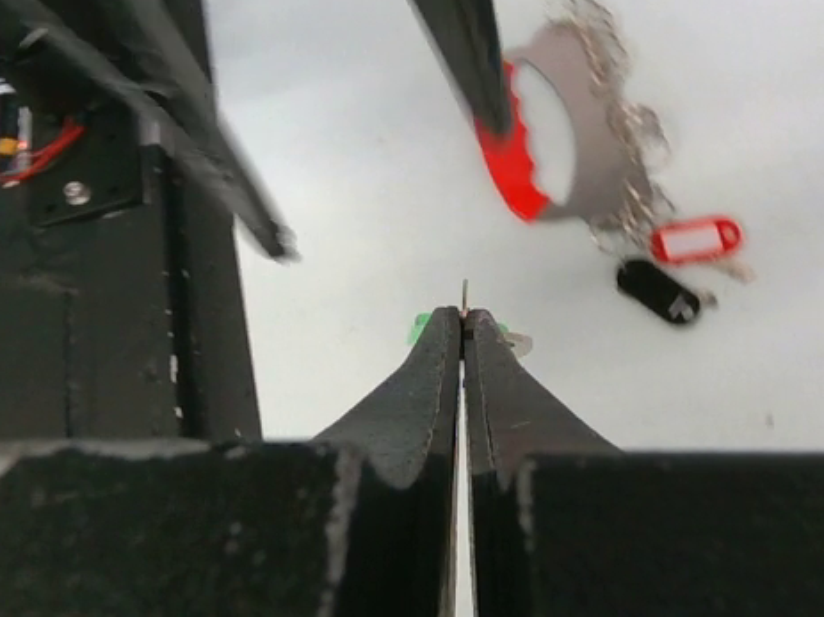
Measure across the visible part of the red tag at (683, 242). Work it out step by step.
Physical span ≈ 5.0 cm
Opposite edges: (650, 248), (741, 233)
Span in the image = sqrt((741 - 650)^2 + (248 - 233)^2) = 92 px
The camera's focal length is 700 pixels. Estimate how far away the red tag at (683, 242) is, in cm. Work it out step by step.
Distance = focal length * physical span / span in the image = 700 * 5.0 / 92 = 38.0 cm
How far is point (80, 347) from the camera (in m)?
0.38
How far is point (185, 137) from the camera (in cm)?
12.3
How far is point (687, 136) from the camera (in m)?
0.40
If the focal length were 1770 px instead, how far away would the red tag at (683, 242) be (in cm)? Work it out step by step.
Distance = focal length * physical span / span in the image = 1770 * 5.0 / 92 = 96.2 cm
